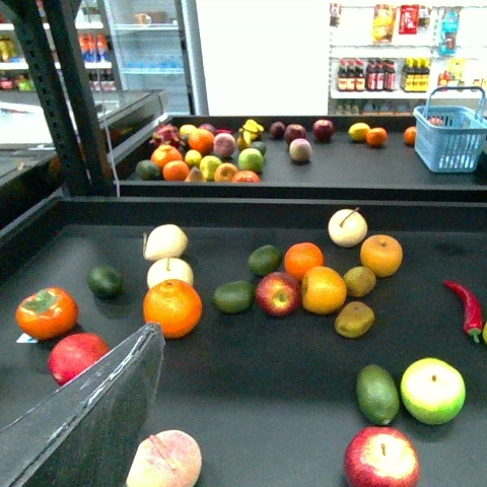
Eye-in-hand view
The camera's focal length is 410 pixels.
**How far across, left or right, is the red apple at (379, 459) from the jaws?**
Right: 8.3 cm.

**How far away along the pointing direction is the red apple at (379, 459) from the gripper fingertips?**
20.4 cm.

